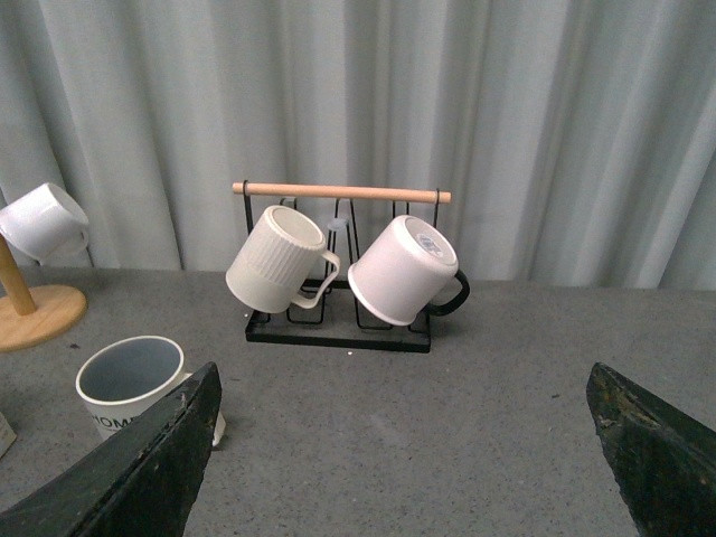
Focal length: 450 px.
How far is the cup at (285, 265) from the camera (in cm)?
50.2
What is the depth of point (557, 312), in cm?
61.6
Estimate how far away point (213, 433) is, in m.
0.09
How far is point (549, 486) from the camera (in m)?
0.39
